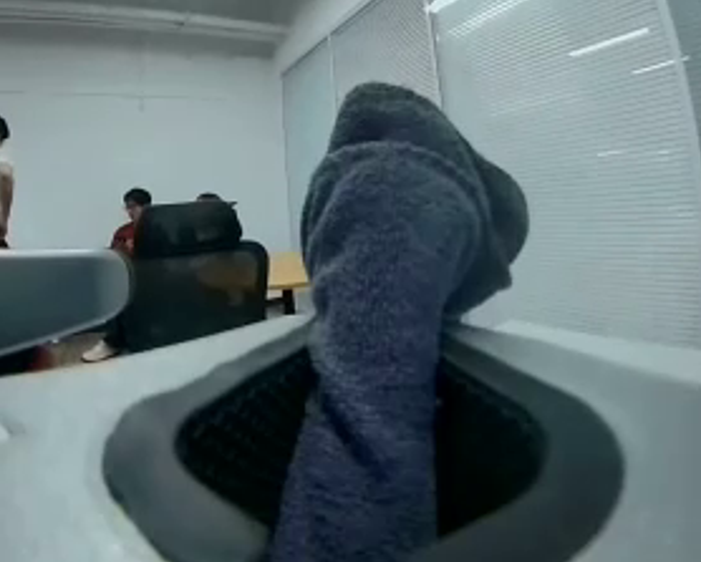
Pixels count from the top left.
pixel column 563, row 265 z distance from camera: 144cm
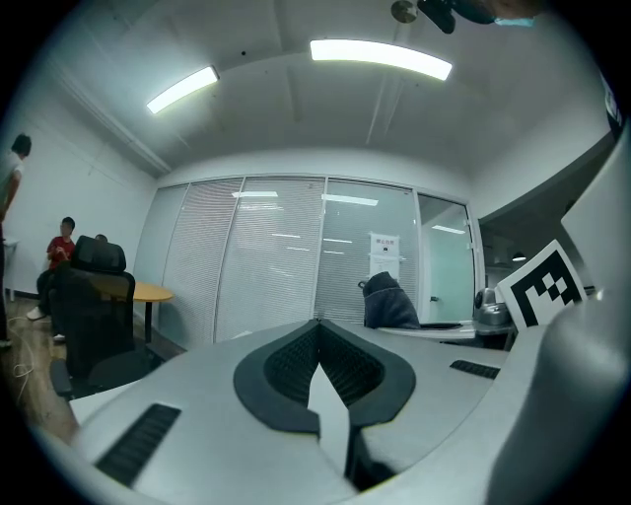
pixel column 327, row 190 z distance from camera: 174cm
